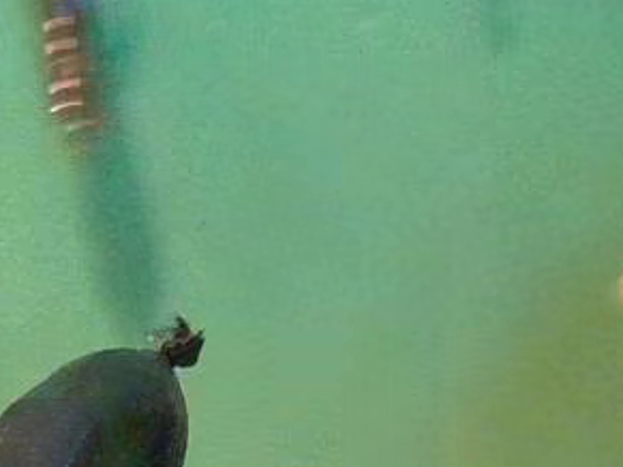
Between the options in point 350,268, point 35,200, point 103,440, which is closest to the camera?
point 103,440

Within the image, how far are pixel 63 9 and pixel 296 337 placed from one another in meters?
0.095

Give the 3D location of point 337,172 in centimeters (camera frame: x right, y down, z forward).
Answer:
(0.6, -1.5, 21.1)

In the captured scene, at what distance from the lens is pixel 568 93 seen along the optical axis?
0.753 feet

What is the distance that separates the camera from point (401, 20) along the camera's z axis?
205mm

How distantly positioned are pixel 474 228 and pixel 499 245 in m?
0.011

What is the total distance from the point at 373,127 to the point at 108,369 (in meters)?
0.134

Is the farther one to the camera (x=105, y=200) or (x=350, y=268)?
(x=350, y=268)

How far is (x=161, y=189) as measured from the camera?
0.195 metres

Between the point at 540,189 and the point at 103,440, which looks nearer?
the point at 103,440

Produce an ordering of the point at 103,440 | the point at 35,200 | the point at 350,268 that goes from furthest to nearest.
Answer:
1. the point at 350,268
2. the point at 35,200
3. the point at 103,440

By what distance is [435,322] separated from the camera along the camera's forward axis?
237mm

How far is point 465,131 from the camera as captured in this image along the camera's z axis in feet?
0.727

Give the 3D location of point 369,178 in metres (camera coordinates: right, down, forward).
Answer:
(0.014, -0.013, 0.215)

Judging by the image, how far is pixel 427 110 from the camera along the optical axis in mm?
215

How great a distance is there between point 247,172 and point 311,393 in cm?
6.3

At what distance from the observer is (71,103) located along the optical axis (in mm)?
181

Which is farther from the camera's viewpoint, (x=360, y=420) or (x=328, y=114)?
(x=360, y=420)

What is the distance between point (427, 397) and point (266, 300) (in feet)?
0.200

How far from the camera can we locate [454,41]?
0.212 meters

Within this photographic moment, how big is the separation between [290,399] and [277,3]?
9.9 cm

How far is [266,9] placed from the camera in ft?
0.629

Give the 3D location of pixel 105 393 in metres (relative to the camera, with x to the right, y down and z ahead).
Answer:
(-0.019, 0.015, 0.082)
